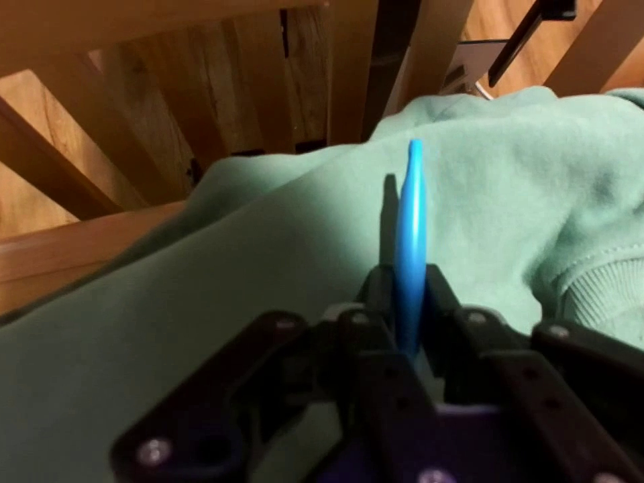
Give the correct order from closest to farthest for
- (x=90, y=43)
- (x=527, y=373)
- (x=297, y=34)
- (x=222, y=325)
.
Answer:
1. (x=527, y=373)
2. (x=222, y=325)
3. (x=90, y=43)
4. (x=297, y=34)

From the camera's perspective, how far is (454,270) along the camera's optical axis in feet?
0.595

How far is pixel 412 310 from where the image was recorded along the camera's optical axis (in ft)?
0.490

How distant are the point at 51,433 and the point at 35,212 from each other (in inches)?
40.74

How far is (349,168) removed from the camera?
184 millimetres

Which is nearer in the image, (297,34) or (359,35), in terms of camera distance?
(359,35)

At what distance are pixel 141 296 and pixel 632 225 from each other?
167 mm

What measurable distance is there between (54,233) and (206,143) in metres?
0.105

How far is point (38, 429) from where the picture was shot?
0.515 feet

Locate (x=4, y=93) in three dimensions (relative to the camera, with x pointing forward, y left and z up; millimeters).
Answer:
(1079, 706, 329)

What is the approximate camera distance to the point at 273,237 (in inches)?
6.87

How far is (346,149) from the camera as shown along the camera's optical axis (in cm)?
21.2

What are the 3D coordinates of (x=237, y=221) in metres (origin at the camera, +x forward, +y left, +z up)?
(0.177, 0.031, 0.007)

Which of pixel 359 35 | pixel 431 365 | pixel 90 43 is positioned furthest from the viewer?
pixel 359 35

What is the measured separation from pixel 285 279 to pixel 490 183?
8.2 centimetres

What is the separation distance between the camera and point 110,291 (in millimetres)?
168

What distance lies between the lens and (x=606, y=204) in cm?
17.4

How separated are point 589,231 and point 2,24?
0.224 m

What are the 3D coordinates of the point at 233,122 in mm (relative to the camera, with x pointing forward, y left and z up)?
(1088, 196, 264)

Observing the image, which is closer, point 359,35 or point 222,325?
point 222,325

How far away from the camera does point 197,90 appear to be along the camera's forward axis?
0.843 feet

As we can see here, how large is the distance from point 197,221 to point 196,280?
0.157ft

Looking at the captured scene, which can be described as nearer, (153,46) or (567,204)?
(567,204)
